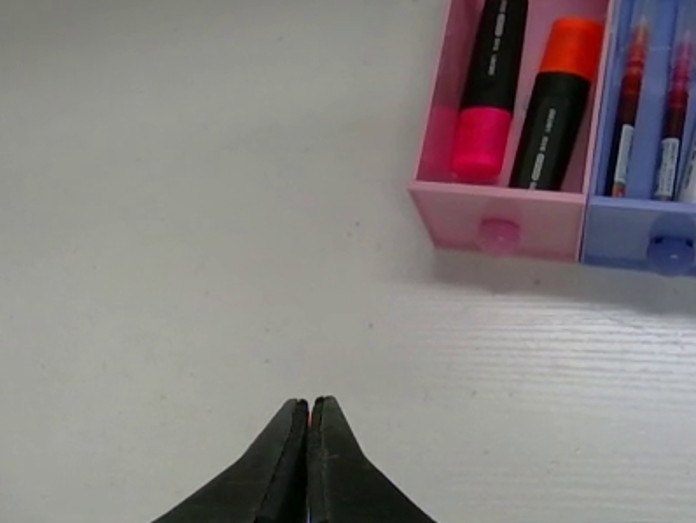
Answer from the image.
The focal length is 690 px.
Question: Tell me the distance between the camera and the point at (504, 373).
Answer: The depth is 13.2 in.

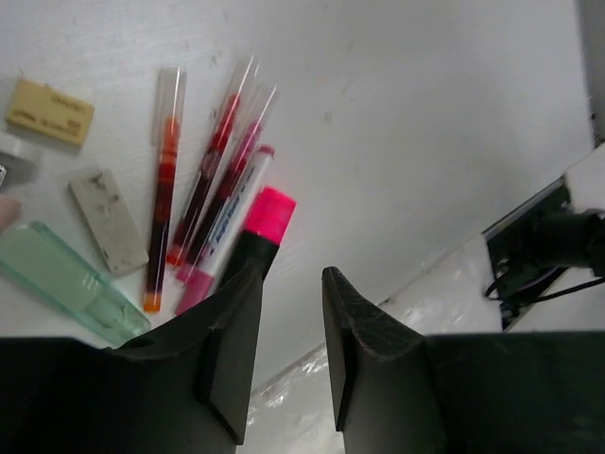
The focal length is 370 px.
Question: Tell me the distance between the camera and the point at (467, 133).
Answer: The depth is 14.7 in.

